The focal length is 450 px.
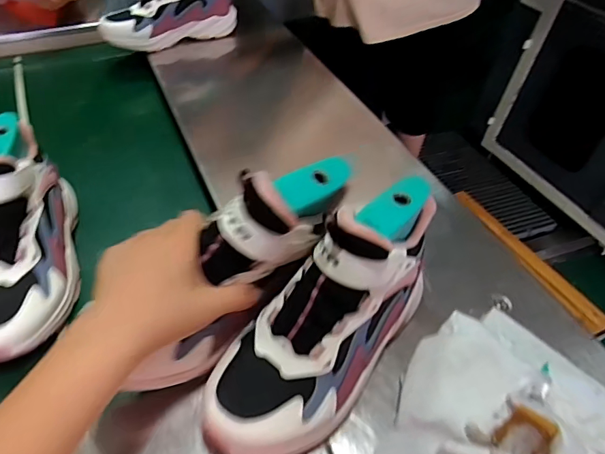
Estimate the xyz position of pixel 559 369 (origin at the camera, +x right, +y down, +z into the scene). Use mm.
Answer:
(225, 125, 429)

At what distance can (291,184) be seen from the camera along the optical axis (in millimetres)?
350

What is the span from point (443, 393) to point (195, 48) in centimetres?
72.6

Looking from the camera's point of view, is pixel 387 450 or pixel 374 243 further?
pixel 387 450

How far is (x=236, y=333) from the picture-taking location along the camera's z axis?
38.4 cm

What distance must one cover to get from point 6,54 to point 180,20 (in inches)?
14.31

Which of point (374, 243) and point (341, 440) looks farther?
point (341, 440)

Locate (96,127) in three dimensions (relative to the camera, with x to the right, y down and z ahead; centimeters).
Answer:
(-37.0, -17.9, 75.8)

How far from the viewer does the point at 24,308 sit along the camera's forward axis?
0.412 metres

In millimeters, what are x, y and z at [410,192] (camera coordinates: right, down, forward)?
(87, -29, 378)

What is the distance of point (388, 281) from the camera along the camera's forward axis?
1.216 feet

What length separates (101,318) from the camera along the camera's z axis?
0.936 feet

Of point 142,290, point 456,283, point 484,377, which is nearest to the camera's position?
point 142,290

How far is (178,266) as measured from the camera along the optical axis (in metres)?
0.321

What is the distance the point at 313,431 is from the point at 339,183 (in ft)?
0.642

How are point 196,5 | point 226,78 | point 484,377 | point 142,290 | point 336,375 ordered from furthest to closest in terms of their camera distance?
point 226,78 > point 196,5 > point 484,377 > point 336,375 > point 142,290

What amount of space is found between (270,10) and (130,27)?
63.1 cm

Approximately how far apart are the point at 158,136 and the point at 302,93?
0.375 meters

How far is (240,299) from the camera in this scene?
355 millimetres

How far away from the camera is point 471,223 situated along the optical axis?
55.6cm

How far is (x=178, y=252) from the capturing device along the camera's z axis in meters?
0.326

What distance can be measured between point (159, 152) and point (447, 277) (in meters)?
0.453
